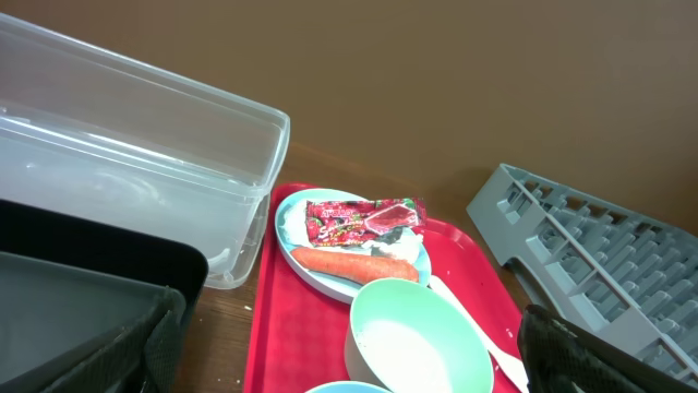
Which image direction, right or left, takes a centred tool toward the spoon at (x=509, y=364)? right
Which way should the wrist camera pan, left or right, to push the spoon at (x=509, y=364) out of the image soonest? left
